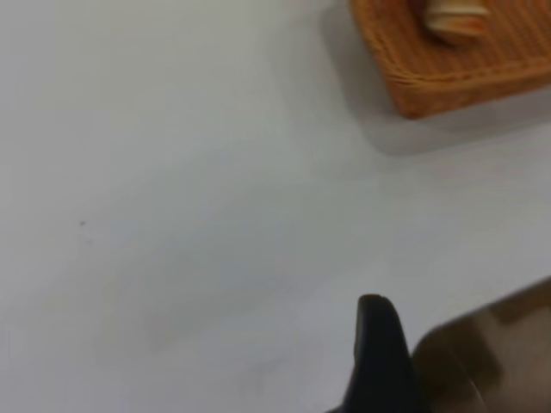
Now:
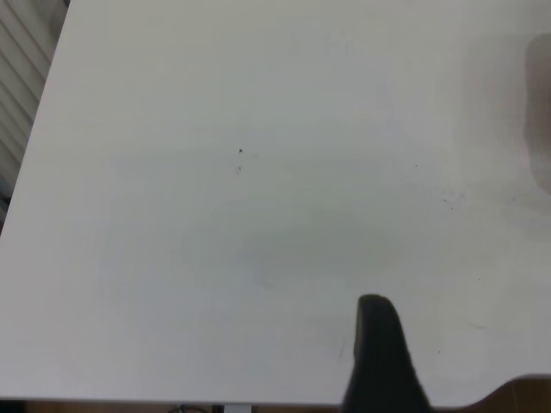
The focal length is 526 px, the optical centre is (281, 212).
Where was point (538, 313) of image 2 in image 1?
[394, 284]
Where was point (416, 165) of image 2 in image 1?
[244, 184]
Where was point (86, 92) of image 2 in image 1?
out of view
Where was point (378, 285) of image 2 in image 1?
[247, 315]
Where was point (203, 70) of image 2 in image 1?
out of view
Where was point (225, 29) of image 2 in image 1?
[0, 104]
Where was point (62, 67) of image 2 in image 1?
out of view
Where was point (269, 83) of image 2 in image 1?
[68, 147]
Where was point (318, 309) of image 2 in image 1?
[197, 363]
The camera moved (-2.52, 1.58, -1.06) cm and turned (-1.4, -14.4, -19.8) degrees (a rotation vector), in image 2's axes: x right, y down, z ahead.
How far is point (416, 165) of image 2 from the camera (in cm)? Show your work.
In image 1: (244, 184)
Lens distortion: small
With the camera's turn undone = (244, 184) rotated by (1.4, 14.4, 19.8) degrees = (389, 183)
Parallax in x = 389 - 416 = -27 px
Pixels from centre = 389 - 281 = 108 px
Depth = (focal length * move right - pixels from centre * move ahead) / parallax = (526 * (-2.52) - 108 * (-1.06)) / (-27) = (-1325.52 - (-114.48)) / (-27) = -1211.04 / (-27) = 44.9 cm
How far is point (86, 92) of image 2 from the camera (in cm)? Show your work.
In image 1: out of view, so can't triangulate
Depth by eye ~ 54.1 cm
